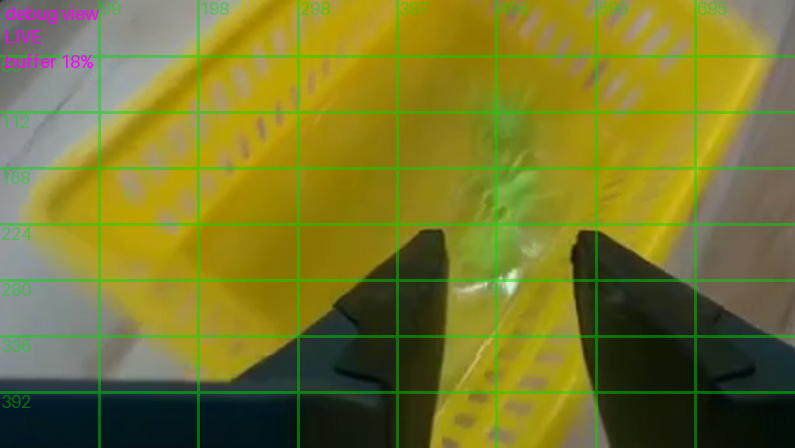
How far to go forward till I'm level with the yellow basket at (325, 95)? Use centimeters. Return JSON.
{"result_cm": 8.9}
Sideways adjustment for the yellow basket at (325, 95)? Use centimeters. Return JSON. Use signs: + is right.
{"right_cm": -5.3}
